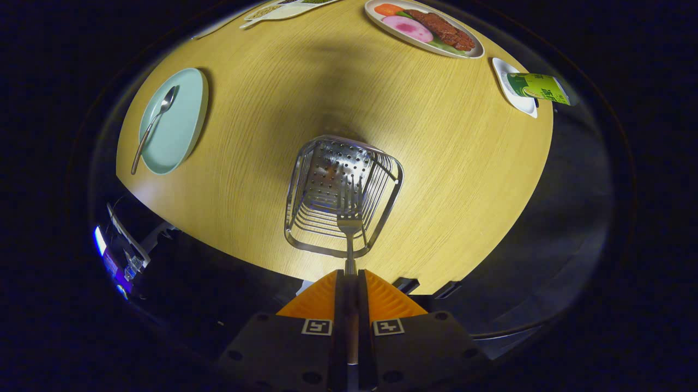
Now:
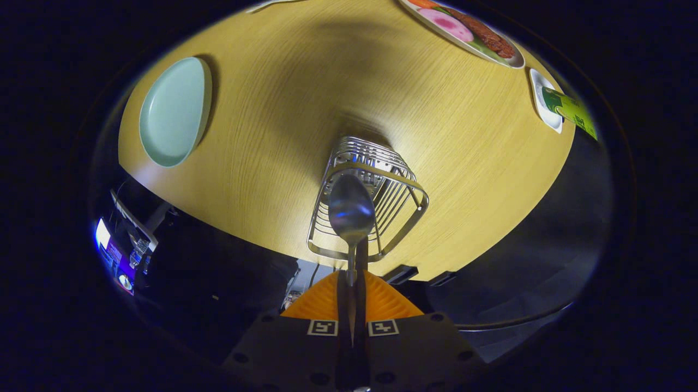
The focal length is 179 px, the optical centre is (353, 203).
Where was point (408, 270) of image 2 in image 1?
[408, 282]
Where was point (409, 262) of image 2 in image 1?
[408, 273]
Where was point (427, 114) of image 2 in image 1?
[399, 112]
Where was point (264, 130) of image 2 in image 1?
[251, 138]
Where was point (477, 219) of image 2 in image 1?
[472, 217]
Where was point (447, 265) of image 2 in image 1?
[450, 275]
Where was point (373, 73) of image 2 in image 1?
[346, 81]
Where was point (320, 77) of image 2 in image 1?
[301, 87]
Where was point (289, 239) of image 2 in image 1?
[277, 254]
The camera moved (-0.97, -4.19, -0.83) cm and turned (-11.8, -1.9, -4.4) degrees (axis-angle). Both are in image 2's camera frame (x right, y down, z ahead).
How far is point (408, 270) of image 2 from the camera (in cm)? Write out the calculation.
In image 1: (408, 282)
Lens distortion: too large to triangulate
Depth by eye ≈ 34.8 cm
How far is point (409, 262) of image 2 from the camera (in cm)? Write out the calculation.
In image 1: (408, 273)
Lens distortion: too large to triangulate
Depth by eye ≈ 34.1 cm
